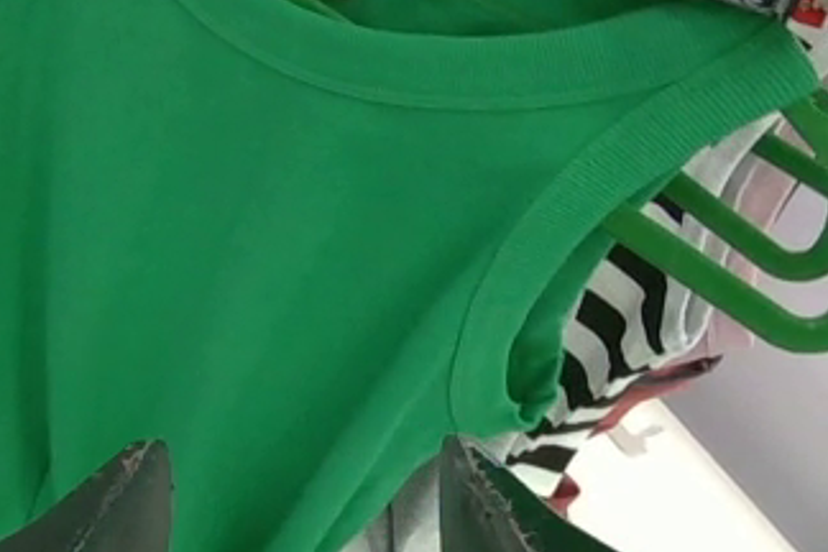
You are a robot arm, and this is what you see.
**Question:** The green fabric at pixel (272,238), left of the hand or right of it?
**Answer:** Left.

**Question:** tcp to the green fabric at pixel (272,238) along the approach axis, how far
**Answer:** 17.3 cm.

